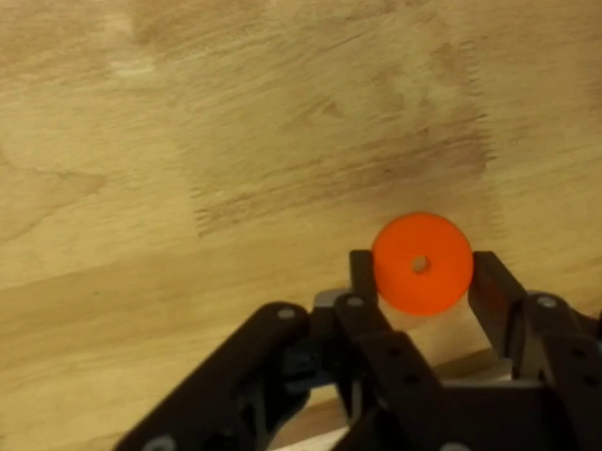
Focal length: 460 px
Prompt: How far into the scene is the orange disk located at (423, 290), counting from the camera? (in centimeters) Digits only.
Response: 15.3

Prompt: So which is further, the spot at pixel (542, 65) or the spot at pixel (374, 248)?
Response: spot at pixel (542, 65)

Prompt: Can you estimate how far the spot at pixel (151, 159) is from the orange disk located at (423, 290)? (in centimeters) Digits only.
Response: 13.0

